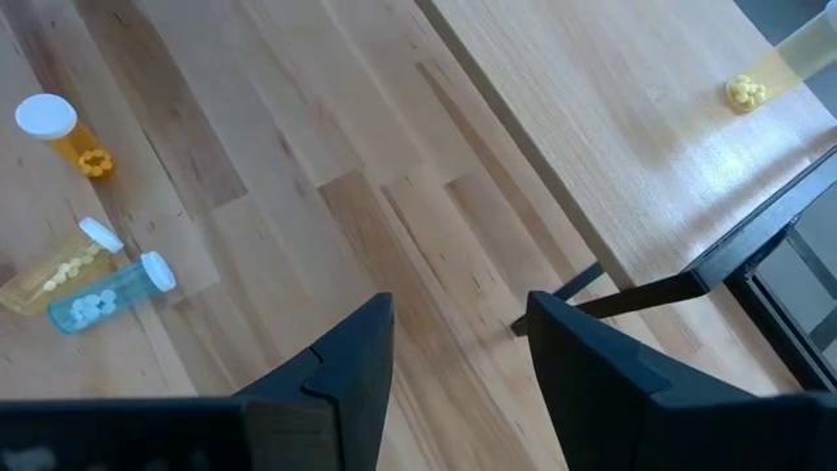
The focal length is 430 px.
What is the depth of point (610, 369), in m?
0.068
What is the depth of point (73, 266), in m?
0.271
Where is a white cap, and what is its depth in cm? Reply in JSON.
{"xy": [45, 113], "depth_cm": 23.7}
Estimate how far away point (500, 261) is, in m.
0.344
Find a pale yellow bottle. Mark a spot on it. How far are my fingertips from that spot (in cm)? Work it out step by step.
Where the fingertips would meet: at (468, 308), depth ≈ 10.9 cm
Pale yellow bottle: at (76, 262), depth ≈ 27.2 cm
Forward = object depth - fingertip depth = 27.2 - 10.9 = 16.3 cm
Right of the fingertips ≈ -23.9 cm
Down from the fingertips ≈ -0.2 cm
Distance = √(forward² + right² + down²) = √(16.3² + (-23.9)² + (-0.2)²) = 28.9 cm
